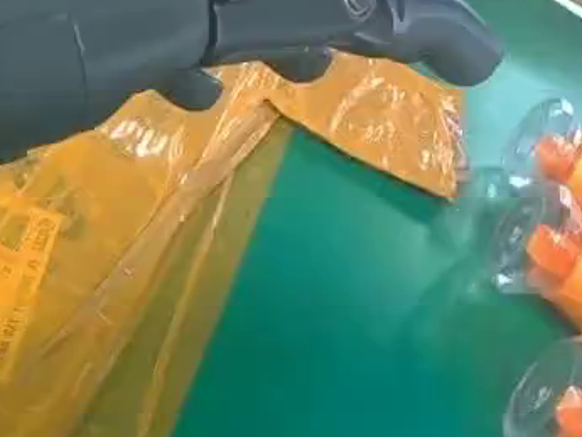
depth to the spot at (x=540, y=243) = 35.6 cm
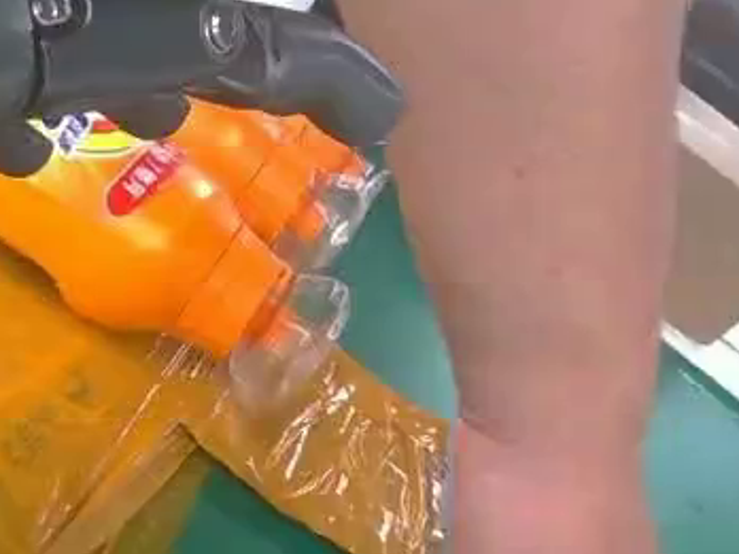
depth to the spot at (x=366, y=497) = 40.9 cm
